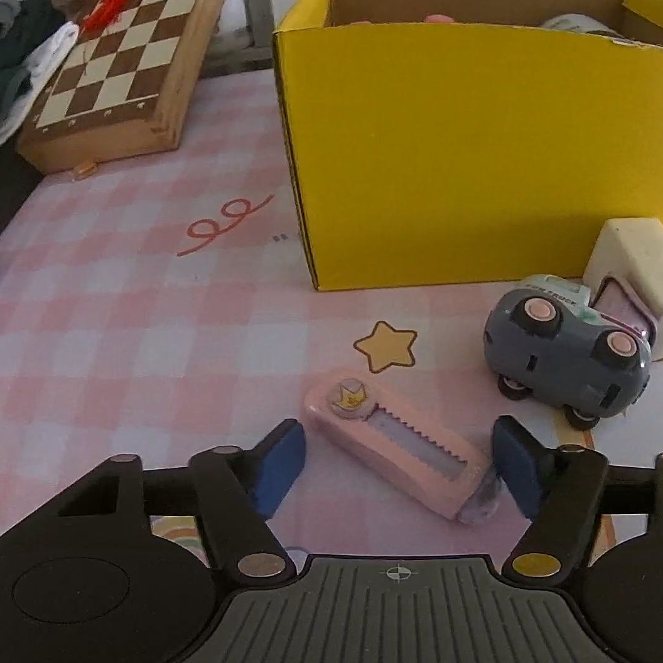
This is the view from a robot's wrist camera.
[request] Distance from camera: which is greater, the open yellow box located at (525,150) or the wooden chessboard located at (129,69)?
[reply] the wooden chessboard
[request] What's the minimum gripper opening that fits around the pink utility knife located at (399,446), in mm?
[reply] about 26mm
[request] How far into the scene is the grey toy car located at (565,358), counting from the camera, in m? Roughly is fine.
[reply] about 0.15m
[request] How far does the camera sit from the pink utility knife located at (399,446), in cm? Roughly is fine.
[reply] about 15cm
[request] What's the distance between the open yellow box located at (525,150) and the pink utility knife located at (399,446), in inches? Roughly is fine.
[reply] about 4in
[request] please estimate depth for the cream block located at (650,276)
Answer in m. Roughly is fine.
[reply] about 0.16m
